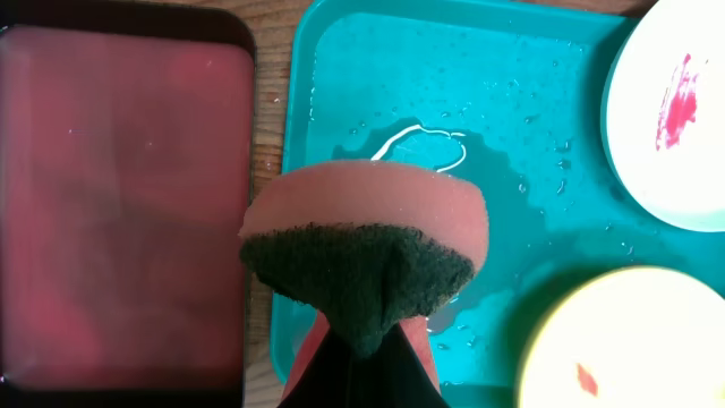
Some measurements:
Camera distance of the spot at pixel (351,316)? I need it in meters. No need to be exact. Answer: 0.07 m
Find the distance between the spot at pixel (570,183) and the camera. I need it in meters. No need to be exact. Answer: 0.28 m
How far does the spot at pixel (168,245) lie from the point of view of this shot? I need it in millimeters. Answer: 264 mm
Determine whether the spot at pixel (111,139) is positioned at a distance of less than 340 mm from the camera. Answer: Yes
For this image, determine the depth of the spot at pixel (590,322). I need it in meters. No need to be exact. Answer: 0.28 m
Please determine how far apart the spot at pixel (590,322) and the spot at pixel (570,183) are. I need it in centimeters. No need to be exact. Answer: 11 cm
